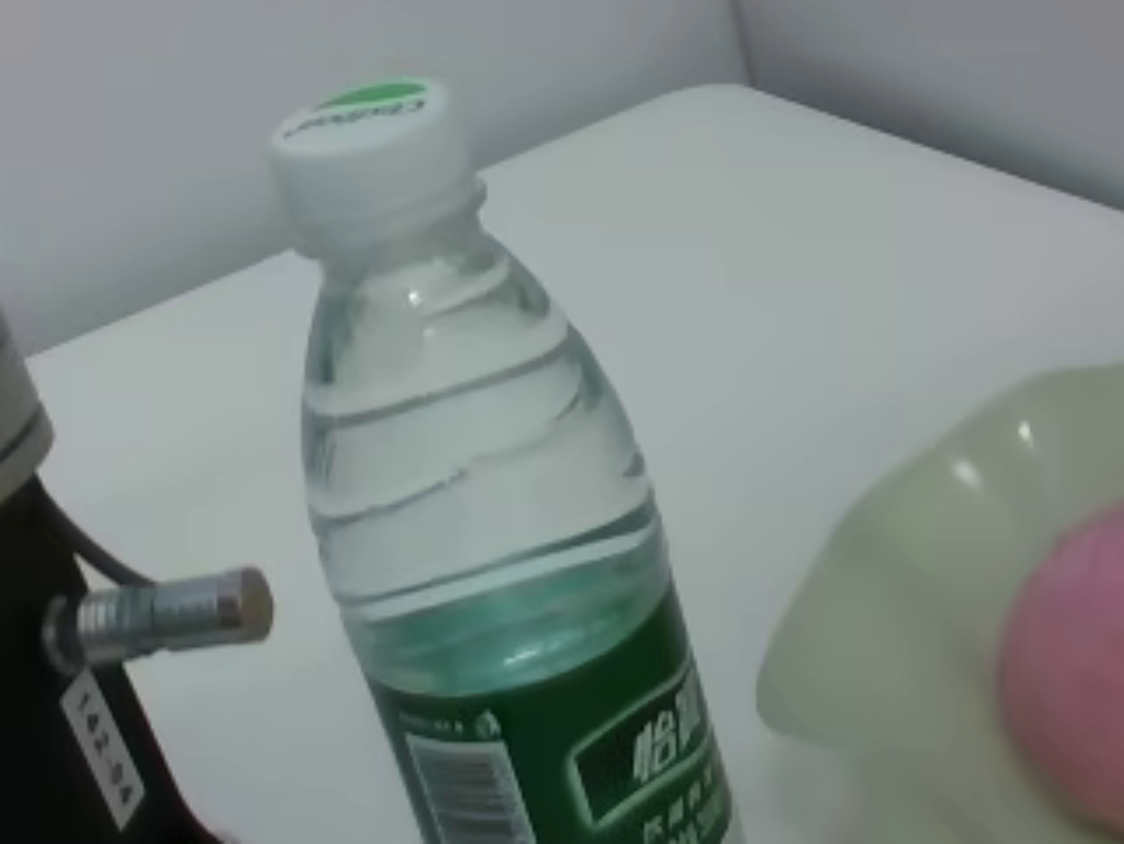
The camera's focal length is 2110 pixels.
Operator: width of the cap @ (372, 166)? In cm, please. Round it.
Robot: 3 cm
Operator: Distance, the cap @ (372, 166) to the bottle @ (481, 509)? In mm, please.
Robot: 61 mm
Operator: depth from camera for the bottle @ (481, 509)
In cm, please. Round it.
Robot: 35 cm
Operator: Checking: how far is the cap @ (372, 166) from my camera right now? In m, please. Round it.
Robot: 0.33 m
